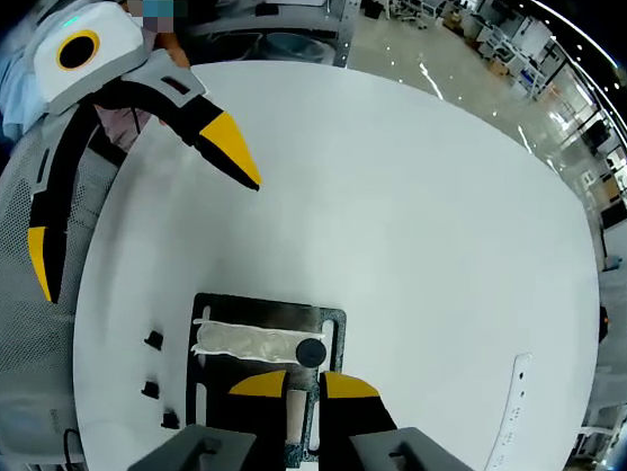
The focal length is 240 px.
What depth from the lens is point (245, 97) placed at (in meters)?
0.291

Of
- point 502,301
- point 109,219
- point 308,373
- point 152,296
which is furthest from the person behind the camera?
point 502,301

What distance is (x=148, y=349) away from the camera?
168 millimetres

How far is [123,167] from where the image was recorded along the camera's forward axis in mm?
233

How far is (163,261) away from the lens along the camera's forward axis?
7.88 inches

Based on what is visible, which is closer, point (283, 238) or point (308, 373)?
point (308, 373)

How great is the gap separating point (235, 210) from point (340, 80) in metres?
0.279

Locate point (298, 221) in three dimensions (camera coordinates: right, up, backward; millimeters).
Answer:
(-14, 14, -231)

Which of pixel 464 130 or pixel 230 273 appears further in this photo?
pixel 464 130

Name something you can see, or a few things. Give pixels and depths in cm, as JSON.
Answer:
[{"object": "black vise", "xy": [267, 310], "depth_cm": 15.9}]

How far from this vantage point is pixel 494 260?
0.817 ft

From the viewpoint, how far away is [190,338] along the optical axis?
0.581 ft

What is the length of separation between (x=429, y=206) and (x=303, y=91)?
0.238 metres

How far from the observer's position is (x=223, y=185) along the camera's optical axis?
0.236 m

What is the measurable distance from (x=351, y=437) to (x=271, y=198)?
0.216 meters

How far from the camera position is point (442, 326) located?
212 mm

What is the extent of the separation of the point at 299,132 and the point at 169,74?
18.6cm

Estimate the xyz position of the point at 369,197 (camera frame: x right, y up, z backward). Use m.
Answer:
(0.061, 0.041, -0.251)
